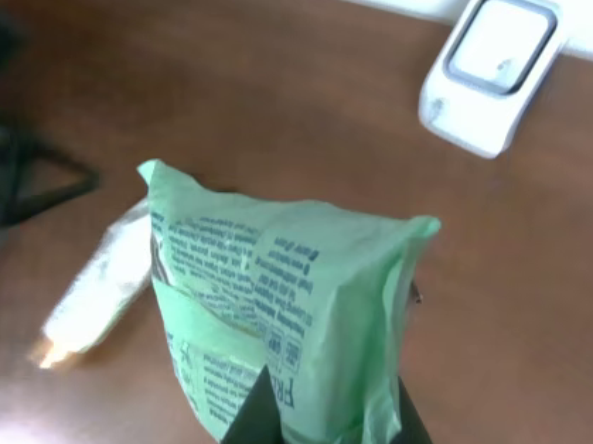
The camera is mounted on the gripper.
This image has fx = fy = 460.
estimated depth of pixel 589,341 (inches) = 14.1
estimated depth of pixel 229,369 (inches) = 4.4
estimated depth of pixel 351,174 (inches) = 18.9
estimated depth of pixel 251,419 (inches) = 2.7
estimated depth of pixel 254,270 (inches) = 3.5
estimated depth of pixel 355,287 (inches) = 2.7
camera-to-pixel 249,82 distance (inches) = 22.4
